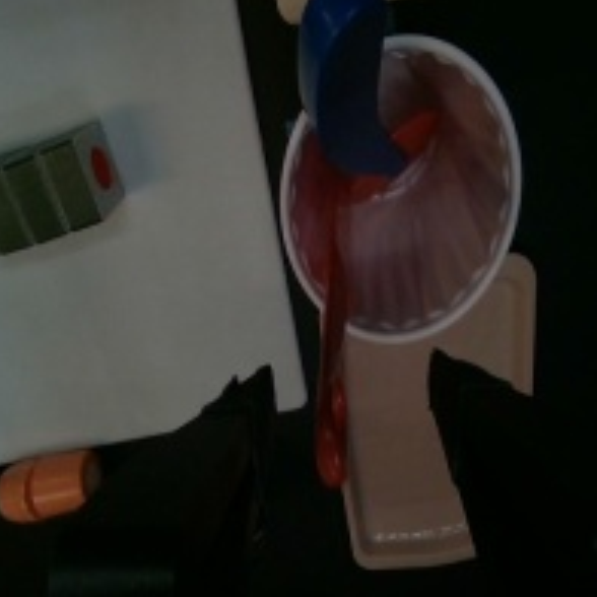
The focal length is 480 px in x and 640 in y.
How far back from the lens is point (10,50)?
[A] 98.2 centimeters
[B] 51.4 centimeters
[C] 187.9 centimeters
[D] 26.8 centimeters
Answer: [D]
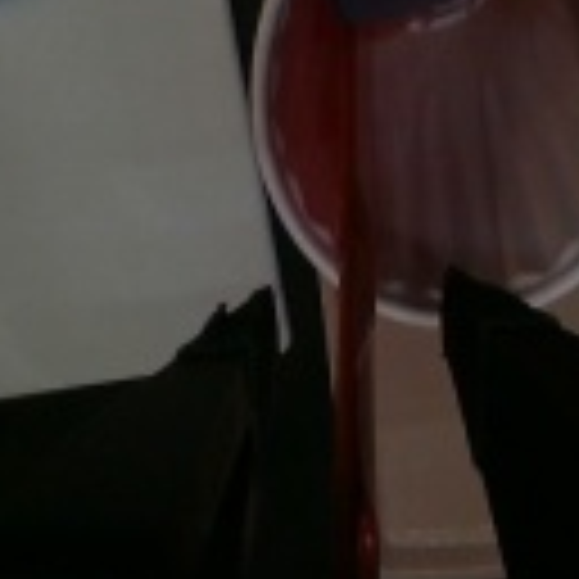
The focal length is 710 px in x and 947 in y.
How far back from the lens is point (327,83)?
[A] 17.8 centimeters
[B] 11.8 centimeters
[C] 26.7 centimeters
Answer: [A]
